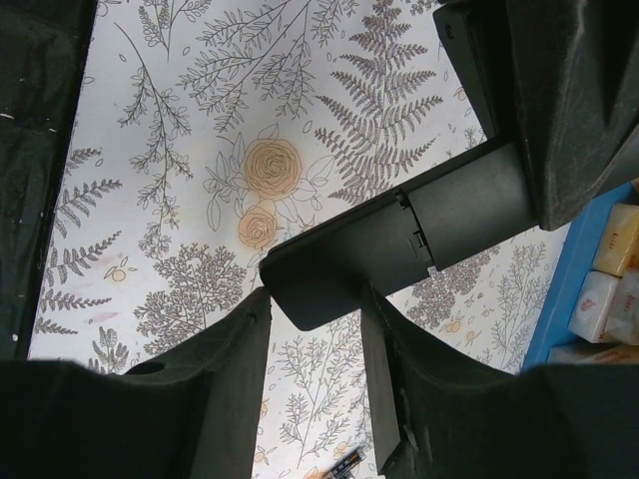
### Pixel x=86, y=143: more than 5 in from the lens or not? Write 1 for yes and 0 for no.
1

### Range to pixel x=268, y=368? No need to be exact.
Close to 30 cm.

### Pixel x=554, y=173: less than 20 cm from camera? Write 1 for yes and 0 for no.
1

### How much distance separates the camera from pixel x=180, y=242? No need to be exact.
25 cm or so.

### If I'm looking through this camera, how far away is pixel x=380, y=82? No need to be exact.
It's roughly 27 cm from the lens.

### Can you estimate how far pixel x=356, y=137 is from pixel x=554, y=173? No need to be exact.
approx 17 cm

